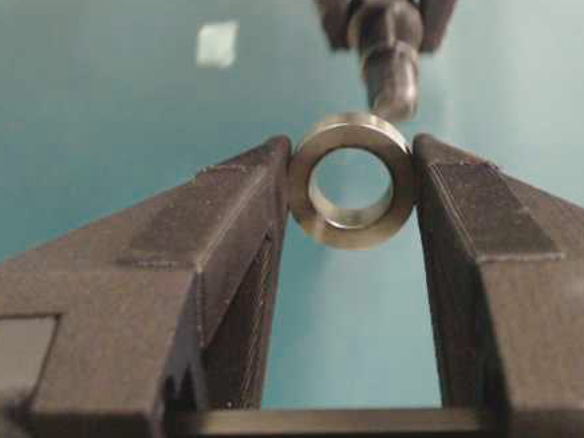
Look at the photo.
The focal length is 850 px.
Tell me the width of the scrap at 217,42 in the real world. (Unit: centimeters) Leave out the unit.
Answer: 1.4
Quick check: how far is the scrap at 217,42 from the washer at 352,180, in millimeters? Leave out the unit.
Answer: 68
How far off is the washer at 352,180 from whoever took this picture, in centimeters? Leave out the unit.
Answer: 27.4
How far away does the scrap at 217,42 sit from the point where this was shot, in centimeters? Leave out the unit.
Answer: 29.2
